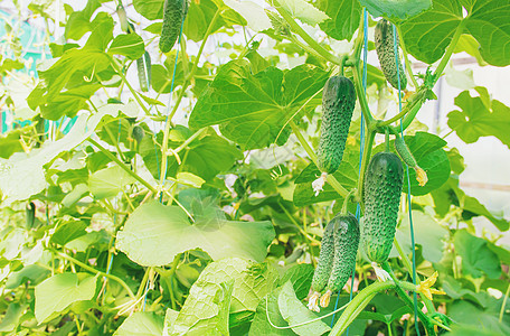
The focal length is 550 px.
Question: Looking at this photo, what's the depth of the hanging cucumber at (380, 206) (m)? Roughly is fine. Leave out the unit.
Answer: 0.45

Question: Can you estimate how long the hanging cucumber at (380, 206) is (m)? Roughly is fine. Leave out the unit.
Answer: 0.10

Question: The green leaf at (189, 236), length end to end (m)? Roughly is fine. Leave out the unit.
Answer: 0.18

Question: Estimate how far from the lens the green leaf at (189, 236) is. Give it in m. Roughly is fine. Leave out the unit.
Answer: 0.63

